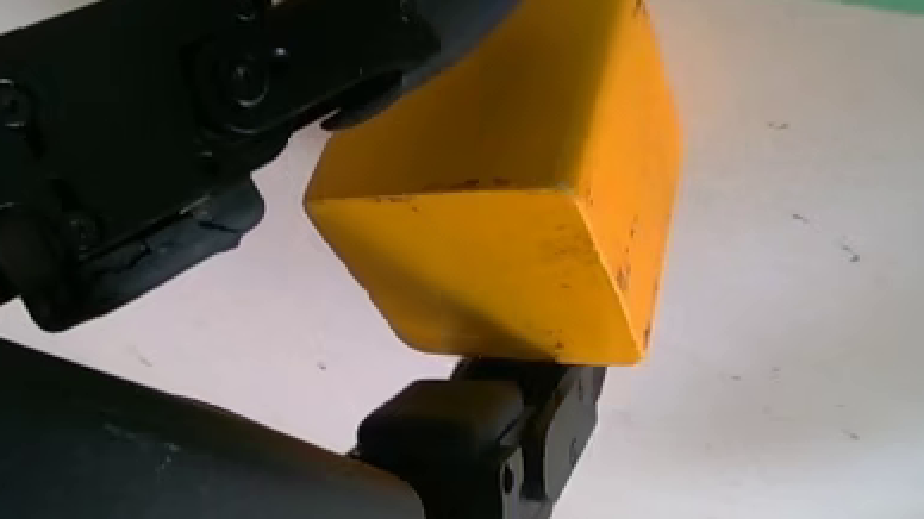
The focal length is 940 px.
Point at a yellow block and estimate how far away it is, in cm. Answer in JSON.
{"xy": [498, 210], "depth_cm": 12.9}
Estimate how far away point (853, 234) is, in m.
0.18
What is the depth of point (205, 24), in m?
0.09
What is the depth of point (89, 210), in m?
0.09
